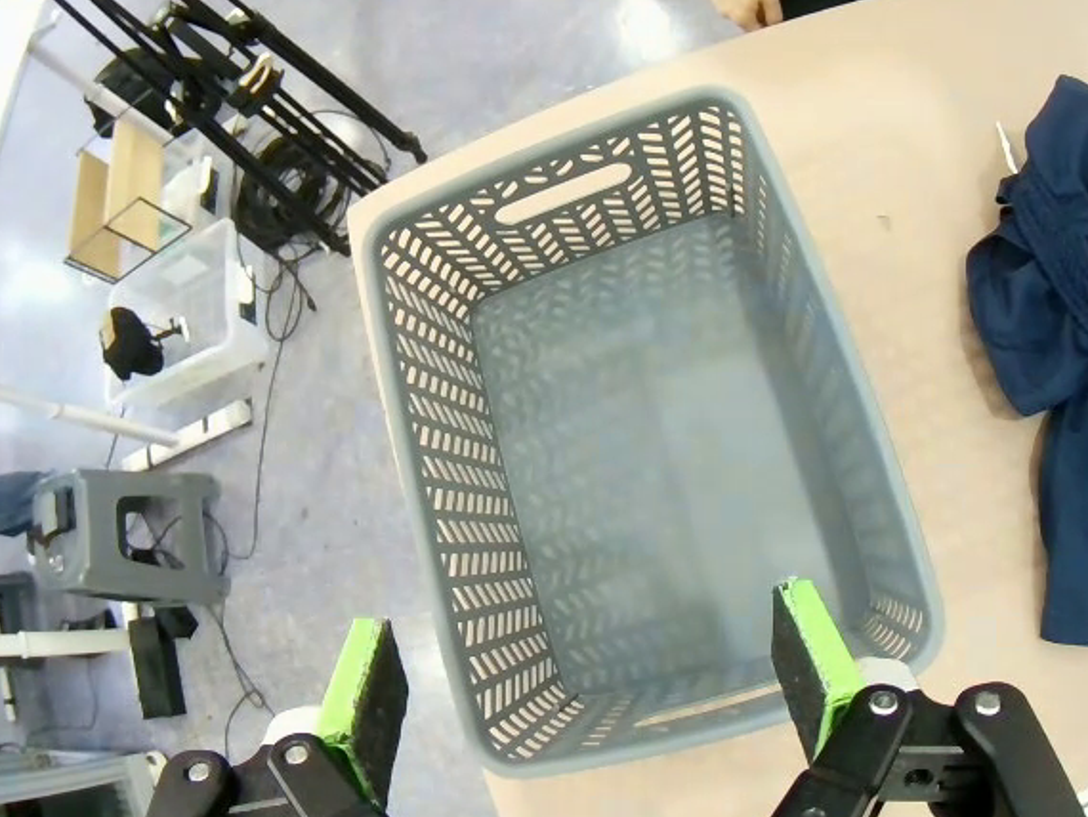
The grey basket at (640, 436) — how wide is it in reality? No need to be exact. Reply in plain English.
Roughly 22 cm.
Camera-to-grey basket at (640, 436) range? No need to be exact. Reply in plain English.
About 43 cm.
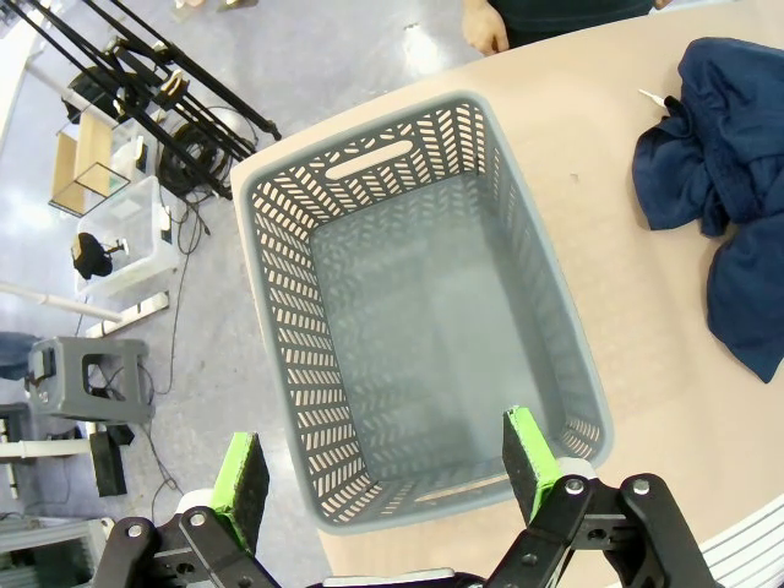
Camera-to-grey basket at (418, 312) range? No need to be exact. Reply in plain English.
About 43 cm.
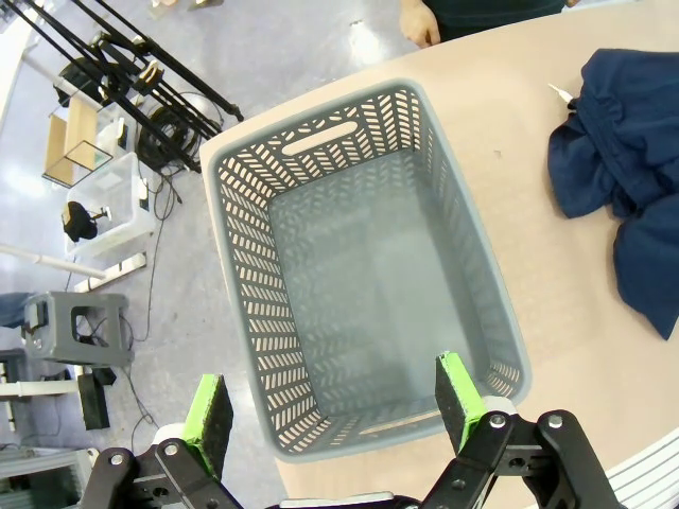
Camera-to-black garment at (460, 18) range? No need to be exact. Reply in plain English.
About 62 cm.
